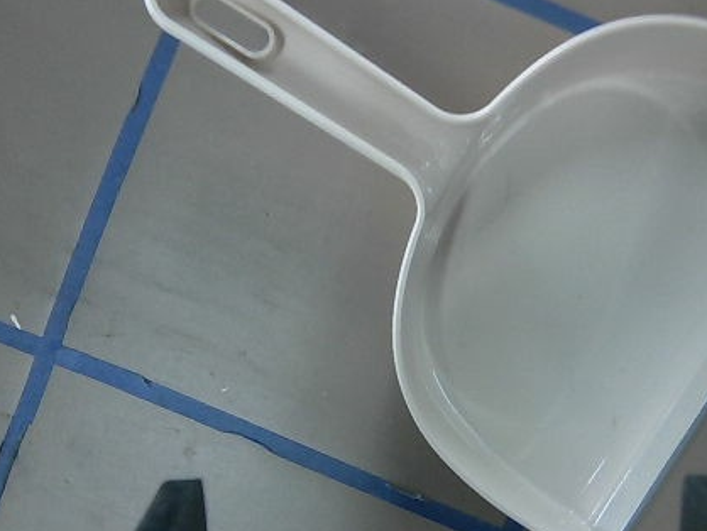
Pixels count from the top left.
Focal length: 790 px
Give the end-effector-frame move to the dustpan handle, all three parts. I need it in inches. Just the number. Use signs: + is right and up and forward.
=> [-2.1, 3.8, 7.2]
